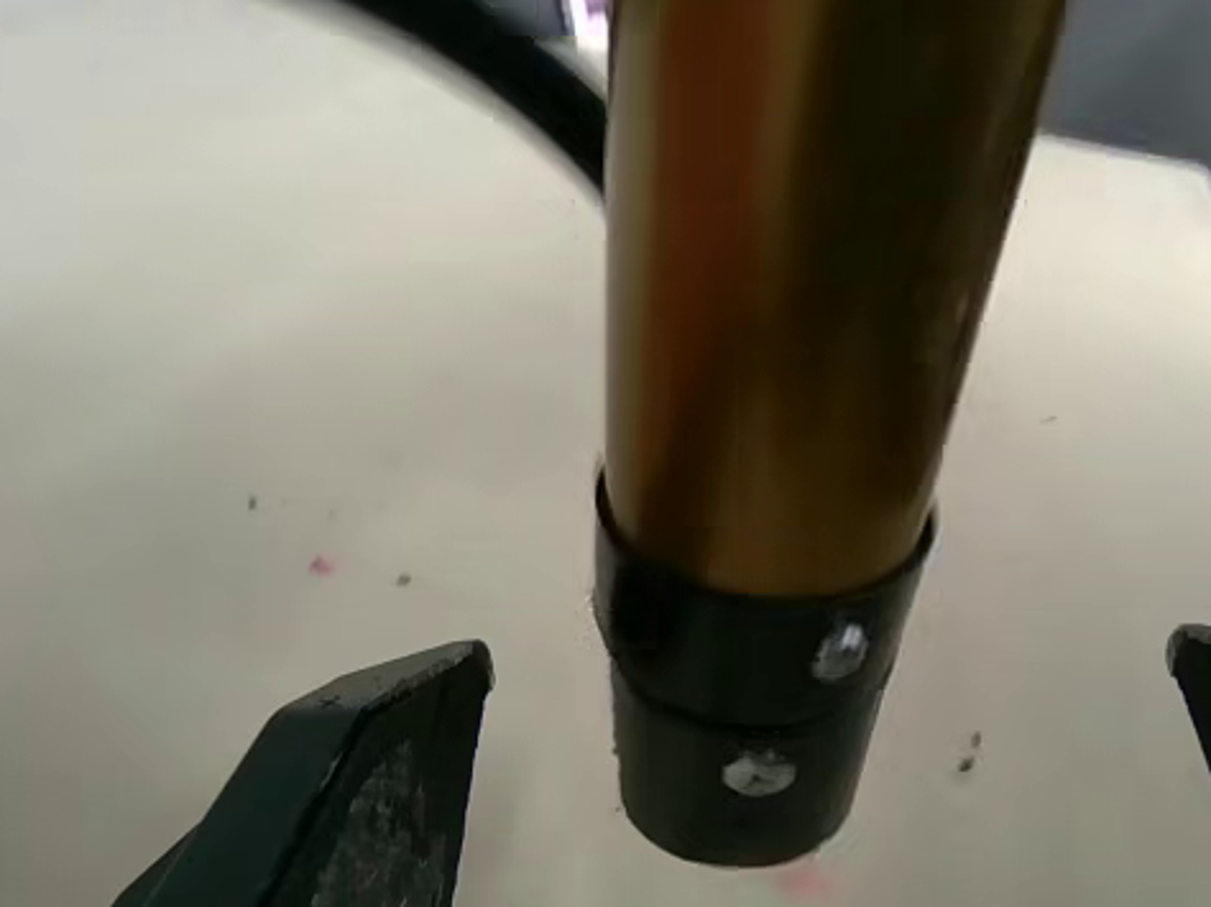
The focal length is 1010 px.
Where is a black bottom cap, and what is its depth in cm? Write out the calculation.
Pixel: (744, 737)
Endpoints: (611, 663), (882, 697)
Size in the image = √((882 - 611)² + (697 - 663)²) = 273 px
Actual size ≈ 2.6 cm
Depth = focal length × actual size / size in the image = 1010 × 2.6 / 273 = 9.6 cm
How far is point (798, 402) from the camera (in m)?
0.070
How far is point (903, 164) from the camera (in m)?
0.061
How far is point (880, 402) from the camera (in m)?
0.071
